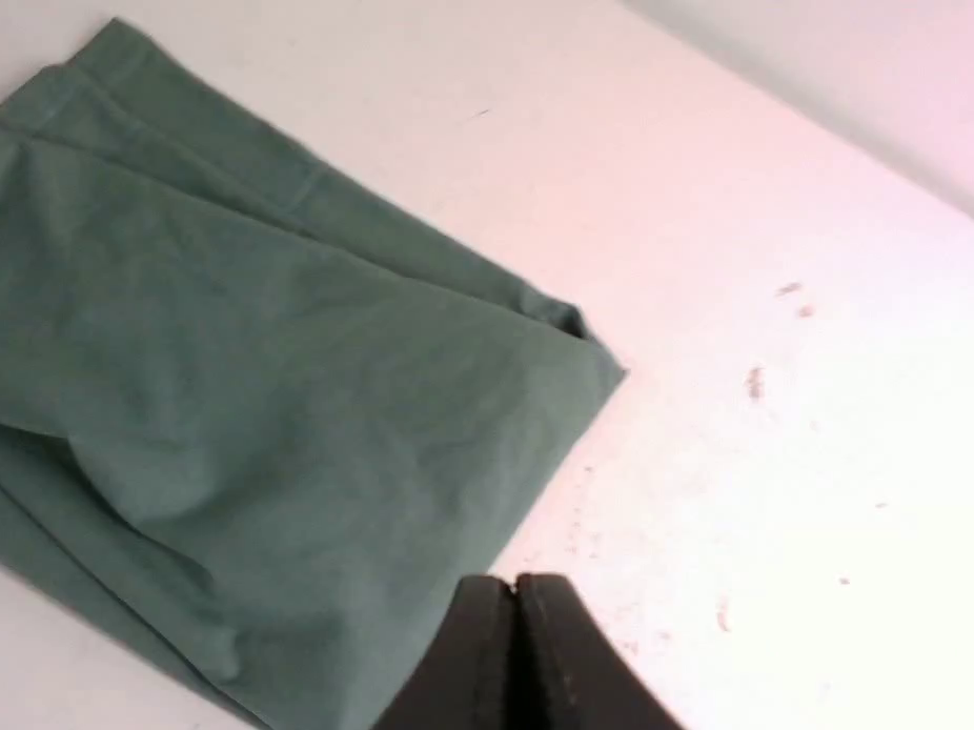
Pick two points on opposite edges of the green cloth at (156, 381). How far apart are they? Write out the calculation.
Actual span ≈ 25.7 cm
Endpoints: (29, 581), (305, 150)
Span in the image = √((305 − 29)² + (581 − 150)²) = 512 px
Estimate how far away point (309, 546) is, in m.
0.397
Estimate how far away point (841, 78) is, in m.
0.603
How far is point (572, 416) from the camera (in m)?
0.463
